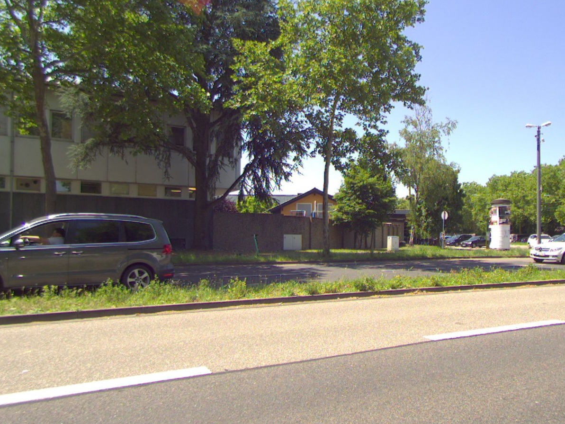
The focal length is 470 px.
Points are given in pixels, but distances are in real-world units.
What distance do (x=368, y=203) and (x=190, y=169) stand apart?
46.2 ft

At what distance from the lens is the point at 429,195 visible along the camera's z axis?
43776 mm

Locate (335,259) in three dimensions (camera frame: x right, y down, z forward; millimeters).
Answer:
(2288, 1941, 19846)

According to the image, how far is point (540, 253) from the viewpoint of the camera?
21.9 m

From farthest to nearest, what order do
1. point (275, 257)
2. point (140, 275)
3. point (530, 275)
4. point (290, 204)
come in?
1. point (290, 204)
2. point (275, 257)
3. point (530, 275)
4. point (140, 275)

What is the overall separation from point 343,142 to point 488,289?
12178 millimetres

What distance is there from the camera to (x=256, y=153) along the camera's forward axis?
83.8 ft

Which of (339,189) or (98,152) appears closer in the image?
(98,152)

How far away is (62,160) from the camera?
2500 centimetres

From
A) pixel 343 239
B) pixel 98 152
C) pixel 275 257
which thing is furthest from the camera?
pixel 343 239

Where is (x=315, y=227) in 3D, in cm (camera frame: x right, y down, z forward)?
(246, 109, 3489)

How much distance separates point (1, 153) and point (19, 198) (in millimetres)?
2319

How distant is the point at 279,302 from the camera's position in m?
8.84

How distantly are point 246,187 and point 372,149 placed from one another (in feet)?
24.3

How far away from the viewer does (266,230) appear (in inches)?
1219

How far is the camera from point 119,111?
55.9 feet

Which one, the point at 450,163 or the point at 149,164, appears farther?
the point at 450,163

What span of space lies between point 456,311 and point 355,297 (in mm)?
2061

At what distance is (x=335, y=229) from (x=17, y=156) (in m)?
22.1

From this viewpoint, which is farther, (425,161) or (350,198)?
(425,161)

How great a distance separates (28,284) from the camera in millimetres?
9417

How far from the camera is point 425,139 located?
144 feet

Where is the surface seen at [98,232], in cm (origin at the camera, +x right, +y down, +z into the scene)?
(-412, 45, 1062)
